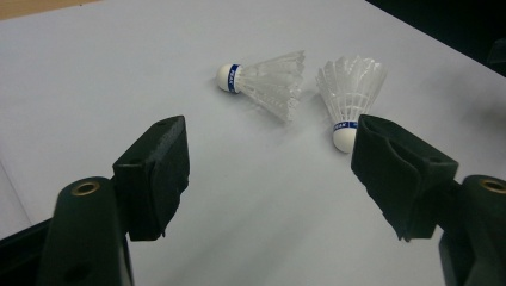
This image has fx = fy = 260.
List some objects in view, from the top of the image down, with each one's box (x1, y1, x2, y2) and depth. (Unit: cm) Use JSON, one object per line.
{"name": "white shuttlecock", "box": [216, 51, 304, 122], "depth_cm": 21.4}
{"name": "white shuttlecock", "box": [316, 56, 387, 153], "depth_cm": 22.9}

